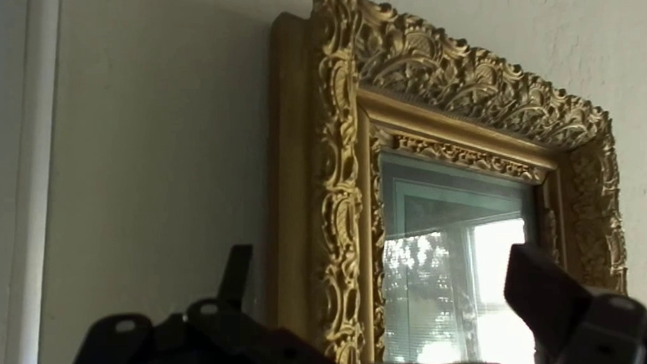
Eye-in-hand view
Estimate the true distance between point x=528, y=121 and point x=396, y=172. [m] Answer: 0.114 m
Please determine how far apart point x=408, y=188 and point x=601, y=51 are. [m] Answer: 0.351 m
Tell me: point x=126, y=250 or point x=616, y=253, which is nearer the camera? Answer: point x=126, y=250
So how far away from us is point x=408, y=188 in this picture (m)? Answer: 0.275 m
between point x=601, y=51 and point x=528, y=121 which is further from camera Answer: point x=601, y=51
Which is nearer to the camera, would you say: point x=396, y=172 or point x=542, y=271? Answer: point x=542, y=271
